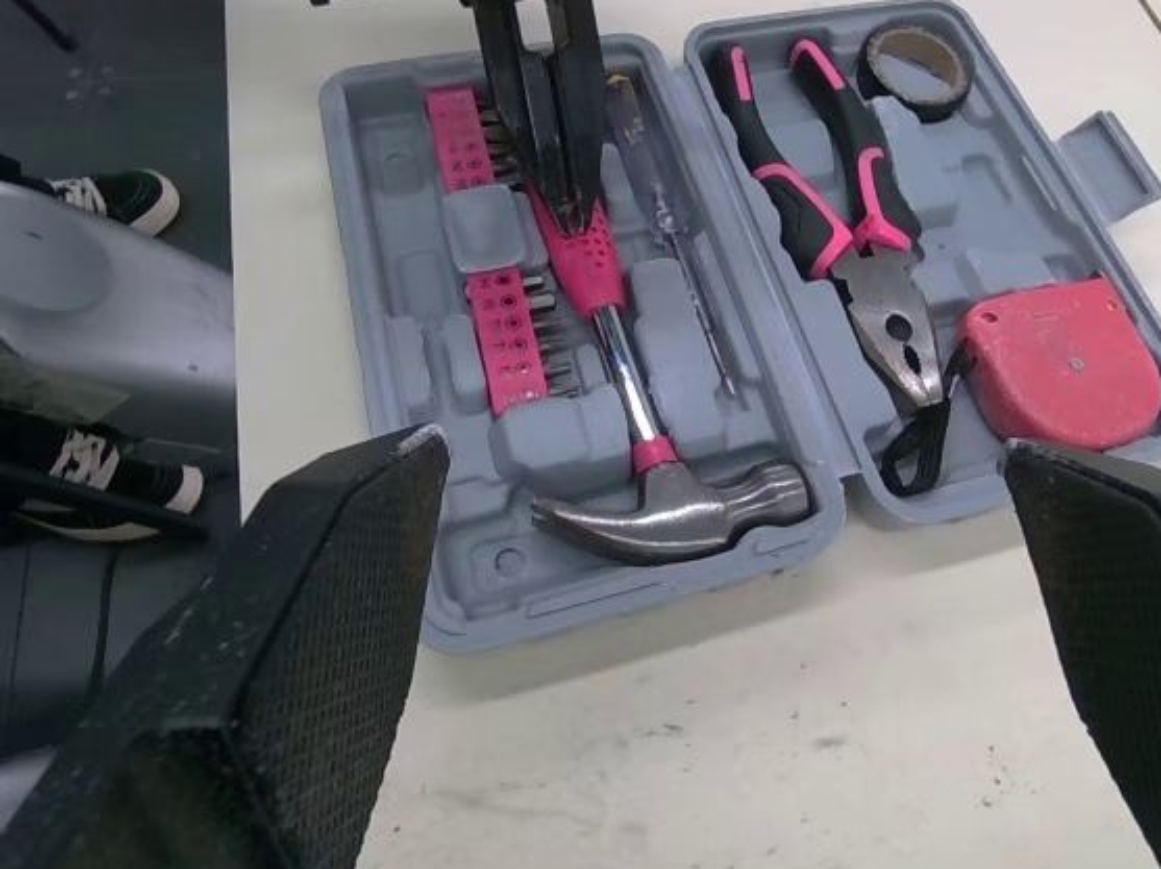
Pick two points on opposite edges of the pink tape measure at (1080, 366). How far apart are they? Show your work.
True size ≈ 6.0 cm
Endpoints: (970, 387), (1150, 353)
Size in pixels = √((1150 − 970)² + (387 − 353)²) = 183 px
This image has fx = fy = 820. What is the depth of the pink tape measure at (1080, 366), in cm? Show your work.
Distance = focal length × true size ÷ size in pixels = 820 × 6.0 ÷ 183 = 26.9 cm
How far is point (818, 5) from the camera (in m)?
0.341
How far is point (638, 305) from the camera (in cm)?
24.9
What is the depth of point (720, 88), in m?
0.292
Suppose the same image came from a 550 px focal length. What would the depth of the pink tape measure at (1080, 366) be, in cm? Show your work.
Distance = focal length × true size ÷ size in pixels = 550 × 6.0 ÷ 183 = 18.0 cm
